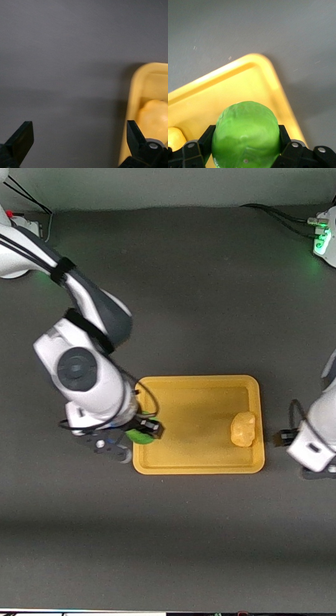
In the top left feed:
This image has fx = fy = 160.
[request] In the wrist-mounted camera's frame, is an up or a down shift needed to point at the tray at [151, 77]?
[reply] up
[request] Left/right offset of the tray at [151, 77] with respect to the end effector? I need it in cm. Leave out the unit. Count left as positive.
[reply] -11.9
